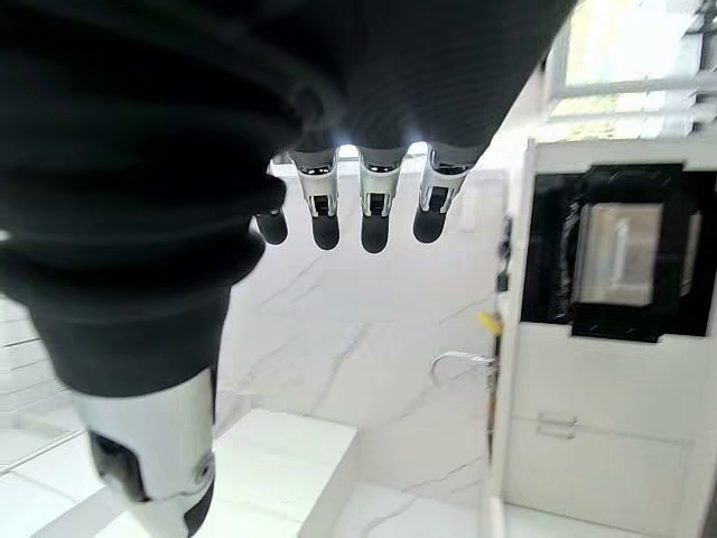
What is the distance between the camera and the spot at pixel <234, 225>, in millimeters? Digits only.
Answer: 63
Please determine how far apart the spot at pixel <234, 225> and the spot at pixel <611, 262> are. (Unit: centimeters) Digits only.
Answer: 125
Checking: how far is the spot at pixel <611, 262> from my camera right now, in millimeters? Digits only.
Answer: 1029
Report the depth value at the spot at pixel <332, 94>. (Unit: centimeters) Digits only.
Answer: 7
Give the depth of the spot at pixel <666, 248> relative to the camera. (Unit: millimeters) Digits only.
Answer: 993
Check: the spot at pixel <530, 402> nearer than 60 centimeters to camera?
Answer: no
